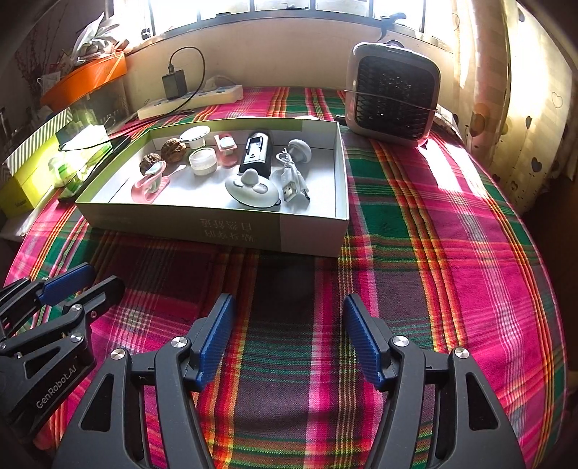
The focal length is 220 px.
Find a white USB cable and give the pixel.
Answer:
(293, 180)

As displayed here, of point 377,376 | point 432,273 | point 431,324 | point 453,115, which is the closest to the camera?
point 377,376

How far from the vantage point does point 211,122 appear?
218 mm

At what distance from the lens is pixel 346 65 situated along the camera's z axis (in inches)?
15.56

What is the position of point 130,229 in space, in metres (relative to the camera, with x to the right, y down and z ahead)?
(-0.132, -0.011, 0.153)

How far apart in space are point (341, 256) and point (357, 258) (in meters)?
0.01

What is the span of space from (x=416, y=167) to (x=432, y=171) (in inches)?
0.96

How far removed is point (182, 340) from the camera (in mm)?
73

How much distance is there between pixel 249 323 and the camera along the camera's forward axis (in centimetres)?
11.9

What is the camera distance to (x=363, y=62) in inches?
7.16

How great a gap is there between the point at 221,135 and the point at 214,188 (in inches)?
2.98

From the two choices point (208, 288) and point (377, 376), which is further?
point (208, 288)

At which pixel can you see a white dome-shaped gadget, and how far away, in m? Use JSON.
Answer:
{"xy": [252, 189], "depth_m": 0.154}

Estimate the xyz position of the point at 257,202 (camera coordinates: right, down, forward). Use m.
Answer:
(-0.021, -0.028, 0.155)

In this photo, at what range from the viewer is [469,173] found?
229 mm

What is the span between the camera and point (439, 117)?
0.29 metres

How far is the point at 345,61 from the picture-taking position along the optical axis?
0.39 metres

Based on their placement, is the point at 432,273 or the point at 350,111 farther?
the point at 350,111

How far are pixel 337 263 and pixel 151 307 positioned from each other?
0.417 ft
